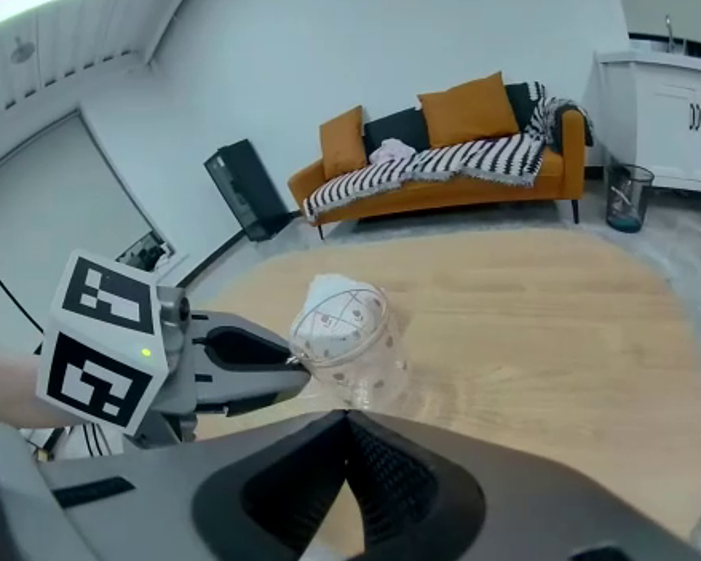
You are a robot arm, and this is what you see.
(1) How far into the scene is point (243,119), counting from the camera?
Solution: About 2.09 m from the camera.
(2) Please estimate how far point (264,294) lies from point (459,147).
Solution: Looks like 1.27 m.
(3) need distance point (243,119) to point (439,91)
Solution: Just about 1.89 m.
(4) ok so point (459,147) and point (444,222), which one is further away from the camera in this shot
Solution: Point (444,222) sits farther back.
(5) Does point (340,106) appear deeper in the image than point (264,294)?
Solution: Yes
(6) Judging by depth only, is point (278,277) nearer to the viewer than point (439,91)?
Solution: Yes
